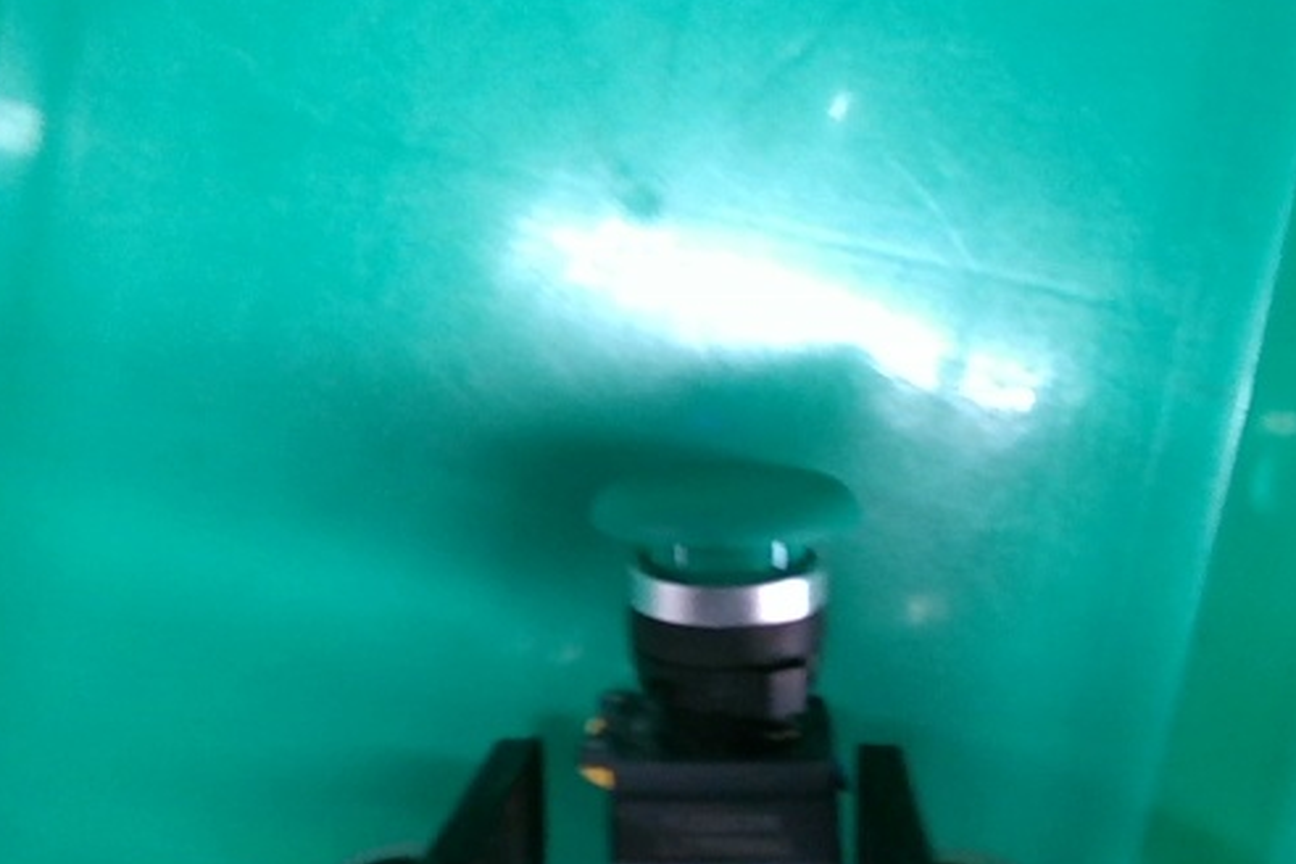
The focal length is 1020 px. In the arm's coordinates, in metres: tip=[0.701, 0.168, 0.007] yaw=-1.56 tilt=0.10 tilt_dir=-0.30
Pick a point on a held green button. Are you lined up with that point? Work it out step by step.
Held green button: at (725, 662)
Spot straight below the gripper: (703, 802)
Offset right in the image ≈ 0.003 m
Offset up in the image ≈ 0.027 m
Image right, in the arm's axes = (cos(yaw), sin(yaw)) = (cos(-1.56), sin(-1.56)) = (0.011, -1.000)
Image up, in the arm's axes = (-sin(yaw), cos(yaw)) = (1.000, 0.011)
Move = offset right × image right + offset up × image up = 0.003 × (0.011, -1.000) + 0.027 × (1.000, 0.011) = (0.027, -0.003) m
Target = tip + move = (0.701, 0.168) + (0.027, -0.003) = (0.728, 0.165) m
Distance to move = √(0.027² + (-0.003)²) = 0.027 m
Lined up (within 0.02 m)? 0.027 ≥ 0.02, so no
